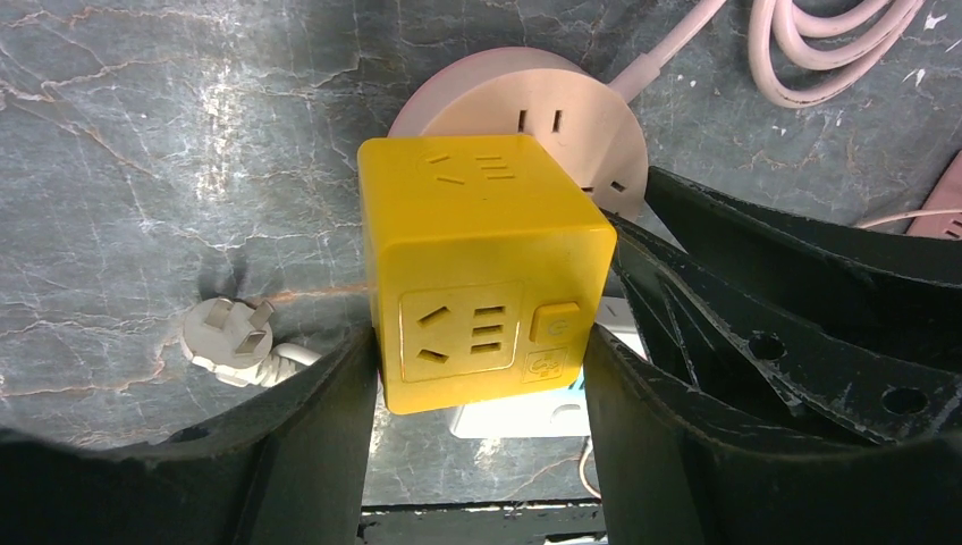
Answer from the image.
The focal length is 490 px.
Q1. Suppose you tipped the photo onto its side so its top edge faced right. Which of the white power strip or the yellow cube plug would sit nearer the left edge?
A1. the white power strip

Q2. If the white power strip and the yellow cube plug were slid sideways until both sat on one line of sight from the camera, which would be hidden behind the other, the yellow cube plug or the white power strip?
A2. the white power strip

